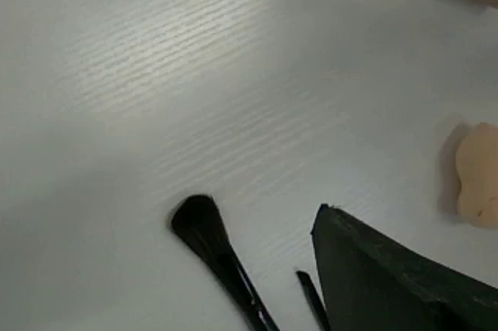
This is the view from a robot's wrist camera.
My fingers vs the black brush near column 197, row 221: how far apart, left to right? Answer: right: 2.1 centimetres
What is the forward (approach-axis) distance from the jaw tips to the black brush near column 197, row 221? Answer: 7.6 centimetres
